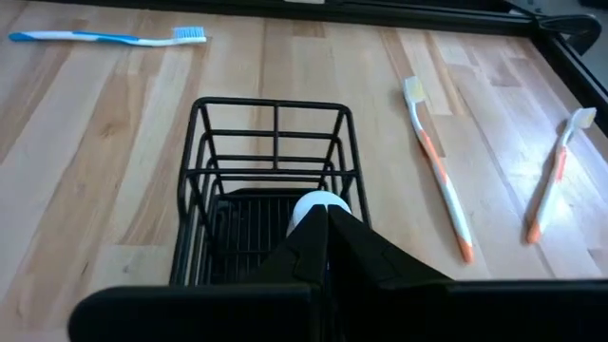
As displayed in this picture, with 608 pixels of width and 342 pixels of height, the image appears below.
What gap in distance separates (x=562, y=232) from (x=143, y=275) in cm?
30.8

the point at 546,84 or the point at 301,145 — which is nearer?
the point at 301,145

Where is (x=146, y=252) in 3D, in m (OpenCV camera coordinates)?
(-0.101, 0.055, 0.199)

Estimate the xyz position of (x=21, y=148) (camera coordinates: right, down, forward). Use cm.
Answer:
(-21.3, -1.4, 23.2)

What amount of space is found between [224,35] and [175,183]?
19.1 centimetres

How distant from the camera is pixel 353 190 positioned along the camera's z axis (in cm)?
24.1

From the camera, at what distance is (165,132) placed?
0.255 meters

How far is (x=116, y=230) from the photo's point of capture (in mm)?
205

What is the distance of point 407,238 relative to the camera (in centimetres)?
22.4

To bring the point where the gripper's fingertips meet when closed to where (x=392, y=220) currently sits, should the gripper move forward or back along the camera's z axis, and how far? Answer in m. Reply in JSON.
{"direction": "forward", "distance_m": 0.122}

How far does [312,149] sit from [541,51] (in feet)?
1.127

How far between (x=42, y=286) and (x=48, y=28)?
0.272 m

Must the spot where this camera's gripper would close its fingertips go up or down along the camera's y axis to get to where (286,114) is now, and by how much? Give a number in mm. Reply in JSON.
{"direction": "up", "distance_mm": 67}

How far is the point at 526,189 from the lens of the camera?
26.1 cm

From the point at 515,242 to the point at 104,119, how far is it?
34.1 cm

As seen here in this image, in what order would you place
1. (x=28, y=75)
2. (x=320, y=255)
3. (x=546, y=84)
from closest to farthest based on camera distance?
(x=320, y=255) → (x=28, y=75) → (x=546, y=84)

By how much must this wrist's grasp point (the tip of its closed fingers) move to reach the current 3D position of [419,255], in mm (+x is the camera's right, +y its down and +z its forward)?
(72, 43, 108)

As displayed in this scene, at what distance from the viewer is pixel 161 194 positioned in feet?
0.734

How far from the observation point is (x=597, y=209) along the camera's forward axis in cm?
25.6

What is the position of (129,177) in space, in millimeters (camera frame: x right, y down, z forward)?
(-128, 7, 229)

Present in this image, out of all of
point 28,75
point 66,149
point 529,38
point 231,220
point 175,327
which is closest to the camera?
point 175,327

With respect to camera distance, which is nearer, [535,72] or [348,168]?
[348,168]

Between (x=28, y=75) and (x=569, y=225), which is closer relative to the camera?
(x=569, y=225)

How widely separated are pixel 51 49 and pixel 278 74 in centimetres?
22.1

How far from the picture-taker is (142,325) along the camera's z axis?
0.035m

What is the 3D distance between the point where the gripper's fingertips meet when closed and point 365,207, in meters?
0.024

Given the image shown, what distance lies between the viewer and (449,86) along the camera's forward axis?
32.9cm
